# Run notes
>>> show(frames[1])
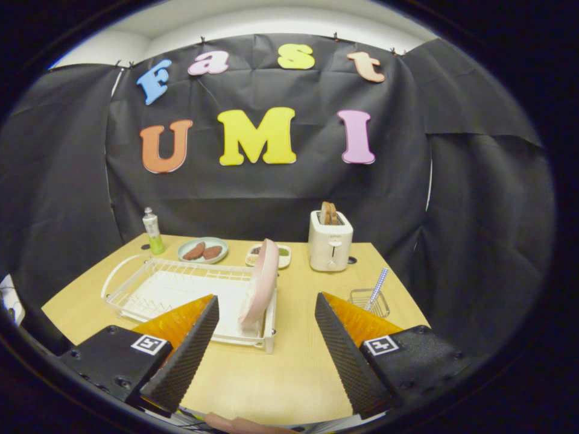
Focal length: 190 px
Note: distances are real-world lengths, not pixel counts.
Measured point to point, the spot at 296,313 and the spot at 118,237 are 121 centimetres apart.
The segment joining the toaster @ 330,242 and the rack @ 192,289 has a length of 43 centimetres.
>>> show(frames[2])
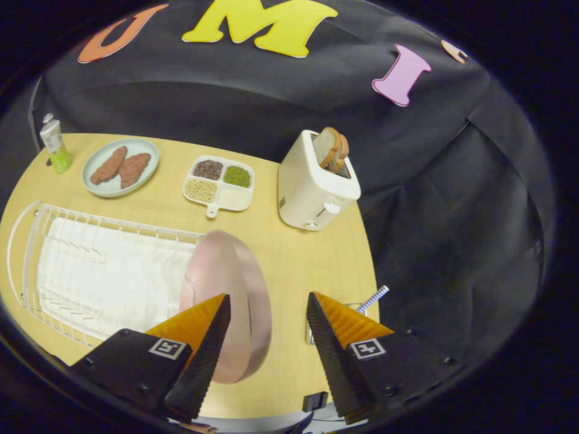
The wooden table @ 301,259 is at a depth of 42 centimetres.
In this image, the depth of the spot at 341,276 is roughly 43 centimetres.
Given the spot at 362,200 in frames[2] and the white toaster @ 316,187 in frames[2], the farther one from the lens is the spot at 362,200 in frames[2].
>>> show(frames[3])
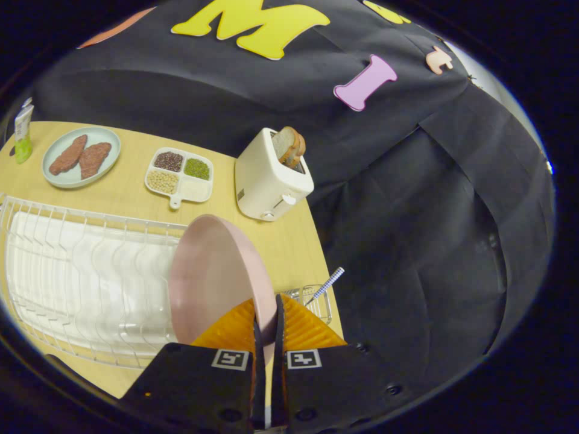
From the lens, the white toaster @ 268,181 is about 39 centimetres away.
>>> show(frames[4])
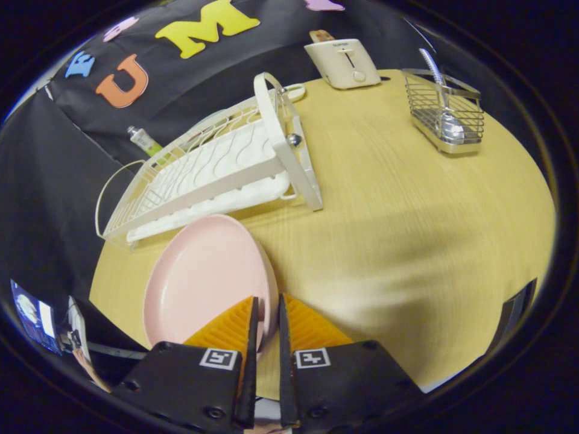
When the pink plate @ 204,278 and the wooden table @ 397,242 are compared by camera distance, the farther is the pink plate.
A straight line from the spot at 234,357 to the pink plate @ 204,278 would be 15 centimetres long.
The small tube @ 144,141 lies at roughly 45 centimetres from the camera.
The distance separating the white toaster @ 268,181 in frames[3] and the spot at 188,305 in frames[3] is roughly 30 centimetres.
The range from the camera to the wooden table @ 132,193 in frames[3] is 30 centimetres.
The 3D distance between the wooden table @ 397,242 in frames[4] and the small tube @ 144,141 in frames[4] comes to 71 centimetres.
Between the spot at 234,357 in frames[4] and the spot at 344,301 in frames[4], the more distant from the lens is the spot at 344,301 in frames[4].
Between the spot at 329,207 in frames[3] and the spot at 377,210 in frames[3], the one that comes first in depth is the spot at 377,210 in frames[3].
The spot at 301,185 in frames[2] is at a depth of 37 centimetres.
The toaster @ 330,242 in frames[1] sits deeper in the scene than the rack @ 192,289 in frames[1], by 12 centimetres.
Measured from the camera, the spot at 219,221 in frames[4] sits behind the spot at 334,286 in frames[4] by 5 centimetres.
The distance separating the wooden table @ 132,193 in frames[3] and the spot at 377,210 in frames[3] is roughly 92 centimetres.
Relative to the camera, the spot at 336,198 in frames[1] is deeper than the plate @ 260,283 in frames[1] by 59 centimetres.
